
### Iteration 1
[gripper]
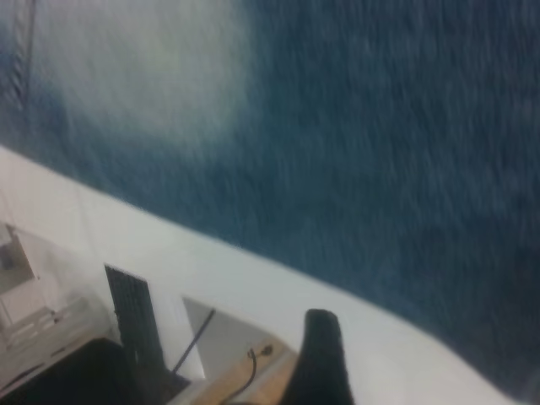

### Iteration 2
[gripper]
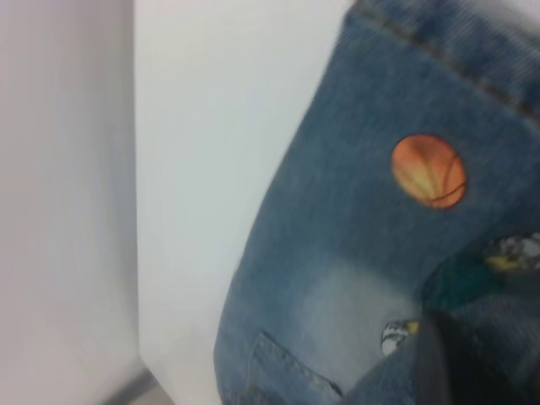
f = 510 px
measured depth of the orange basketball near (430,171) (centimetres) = 14.2
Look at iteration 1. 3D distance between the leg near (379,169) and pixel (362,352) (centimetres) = 7.3
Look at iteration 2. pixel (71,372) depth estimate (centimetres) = 73.0
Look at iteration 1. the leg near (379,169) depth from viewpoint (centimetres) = 15.5
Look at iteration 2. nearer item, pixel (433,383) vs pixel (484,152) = pixel (433,383)
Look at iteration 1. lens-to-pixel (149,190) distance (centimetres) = 24.4
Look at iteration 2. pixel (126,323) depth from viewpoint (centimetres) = 71.6
